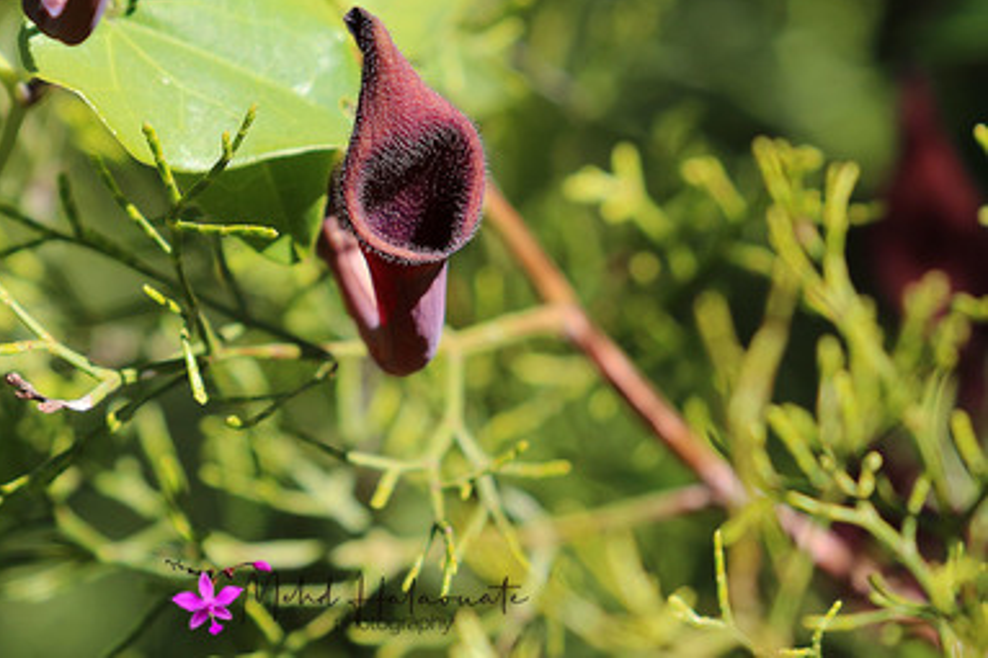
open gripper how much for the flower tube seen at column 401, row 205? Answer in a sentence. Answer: The real width of the flower tube seen at column 401, row 205 is roughly 12 mm.
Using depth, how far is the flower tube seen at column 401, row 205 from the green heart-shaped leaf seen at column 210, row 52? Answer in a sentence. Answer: The direct distance between the flower tube seen at column 401, row 205 and the green heart-shaped leaf seen at column 210, row 52 works out to 24 mm.
